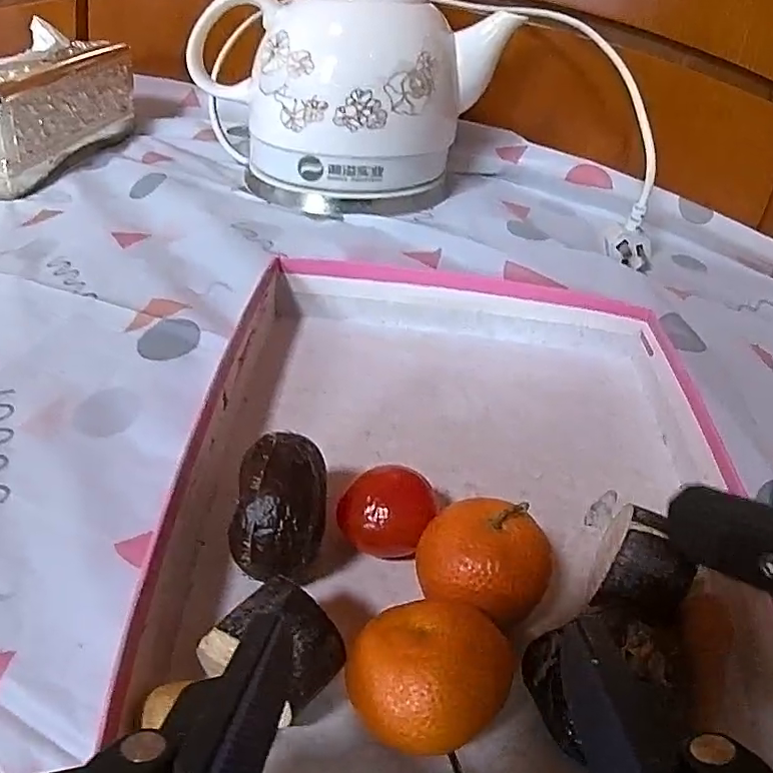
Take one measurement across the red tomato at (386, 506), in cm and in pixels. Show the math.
Real span ≈ 3.0 cm
Edges: (361, 553), (409, 467)
Span in pixels = √((409 − 361)² + (553 − 467)²) = 98 px
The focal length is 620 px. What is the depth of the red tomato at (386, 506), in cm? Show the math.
Depth = focal length × real span / span in pixels = 620 × 3.0 / 98 = 19.0 cm
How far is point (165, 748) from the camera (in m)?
0.075
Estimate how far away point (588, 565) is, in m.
0.204
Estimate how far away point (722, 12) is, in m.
0.345
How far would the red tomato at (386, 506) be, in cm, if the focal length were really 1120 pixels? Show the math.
Depth = focal length × real span / span in pixels = 1120 × 3.0 / 98 = 34.3 cm
